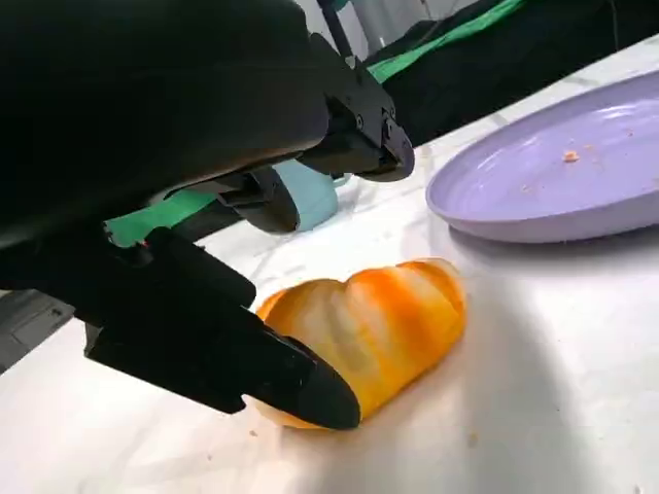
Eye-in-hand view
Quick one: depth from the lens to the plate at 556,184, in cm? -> Approximately 25.0 cm.
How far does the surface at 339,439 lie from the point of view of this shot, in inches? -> 6.2 in.
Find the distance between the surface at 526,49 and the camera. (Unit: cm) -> About 71.7 cm from the camera.
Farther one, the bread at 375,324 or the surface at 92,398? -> That's the surface at 92,398.
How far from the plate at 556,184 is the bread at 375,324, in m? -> About 0.174 m, straight-line.
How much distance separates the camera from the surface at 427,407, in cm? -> Depth: 15.1 cm.
